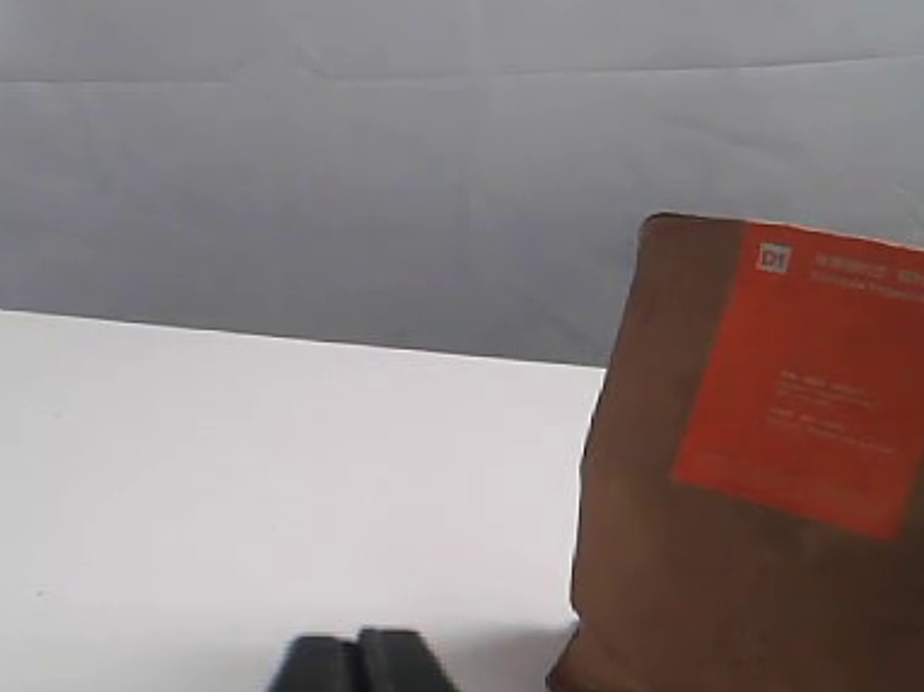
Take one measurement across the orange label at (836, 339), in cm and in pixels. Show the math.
Actual size: about 7.9 cm
Opposite edges: (783, 509), (868, 242)
Size in the image = sqrt((868 - 783)^2 + (509 - 242)^2) = 280 px
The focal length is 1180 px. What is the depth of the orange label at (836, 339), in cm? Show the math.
Depth = focal length * actual size / size in the image = 1180 * 7.9 / 280 = 33.3 cm
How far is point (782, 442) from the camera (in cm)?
34.7
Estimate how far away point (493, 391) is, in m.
0.630
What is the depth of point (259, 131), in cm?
81.8
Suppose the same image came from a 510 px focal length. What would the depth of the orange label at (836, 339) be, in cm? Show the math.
Depth = focal length * actual size / size in the image = 510 * 7.9 / 280 = 14.4 cm
